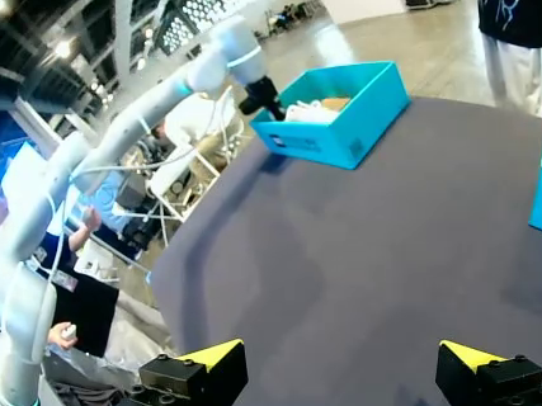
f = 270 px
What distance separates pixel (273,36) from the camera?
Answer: Close to 7298mm.
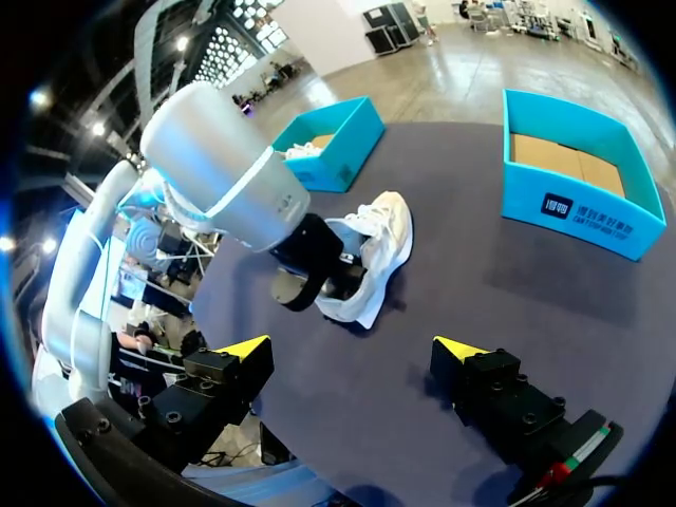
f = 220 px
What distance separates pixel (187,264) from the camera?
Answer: Close to 2676mm.
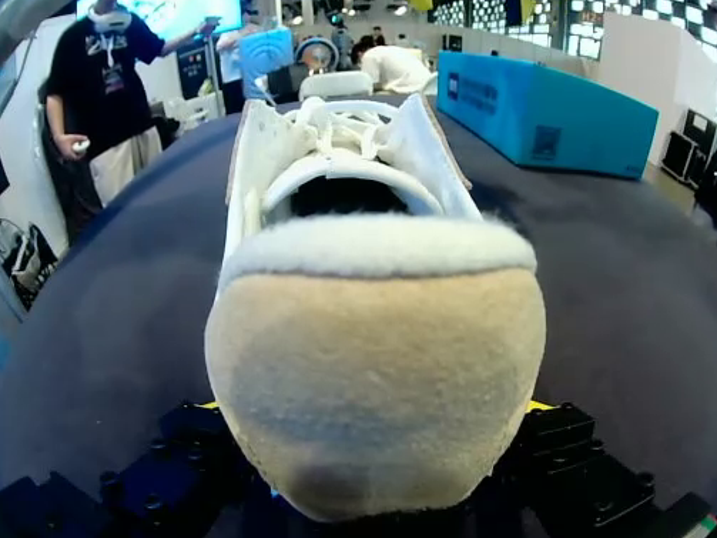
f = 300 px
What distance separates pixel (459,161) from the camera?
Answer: Close to 344mm.
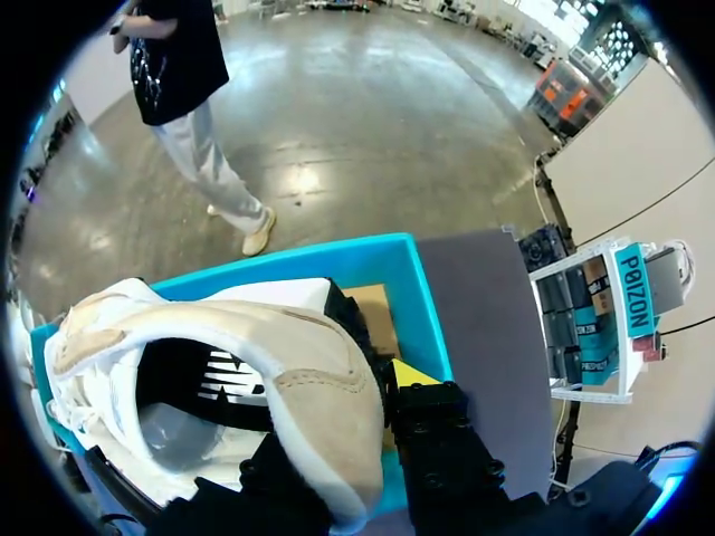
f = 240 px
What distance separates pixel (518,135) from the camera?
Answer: Close to 1942mm.
